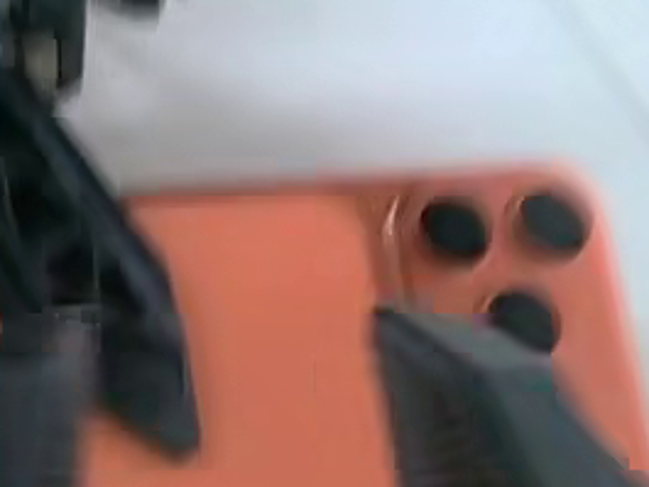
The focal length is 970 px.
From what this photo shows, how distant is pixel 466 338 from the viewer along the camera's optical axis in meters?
0.091

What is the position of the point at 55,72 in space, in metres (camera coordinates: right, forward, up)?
(-0.047, 0.166, 0.030)

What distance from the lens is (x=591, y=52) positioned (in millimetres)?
314

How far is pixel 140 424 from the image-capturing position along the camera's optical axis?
147 millimetres

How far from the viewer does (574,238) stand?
18.3cm

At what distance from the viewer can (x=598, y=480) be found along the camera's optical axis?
7.0cm

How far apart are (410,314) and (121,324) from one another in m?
0.062

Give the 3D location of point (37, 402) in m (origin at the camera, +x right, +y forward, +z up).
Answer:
(-0.022, 0.072, -0.012)

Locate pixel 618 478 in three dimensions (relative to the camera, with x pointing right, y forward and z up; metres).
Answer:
(0.020, 0.071, -0.016)

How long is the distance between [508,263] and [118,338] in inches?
2.82

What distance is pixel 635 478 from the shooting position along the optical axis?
0.235ft

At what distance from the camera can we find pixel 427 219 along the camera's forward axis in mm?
175

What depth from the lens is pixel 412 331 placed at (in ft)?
0.299

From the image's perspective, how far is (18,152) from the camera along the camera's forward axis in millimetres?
143
